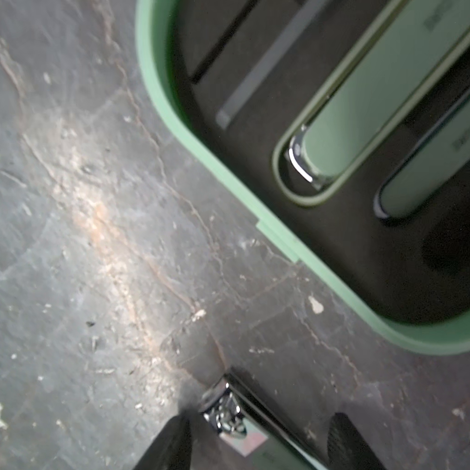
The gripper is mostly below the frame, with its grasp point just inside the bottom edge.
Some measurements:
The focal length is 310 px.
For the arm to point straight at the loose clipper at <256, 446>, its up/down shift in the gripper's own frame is 0.2 centimeters down.
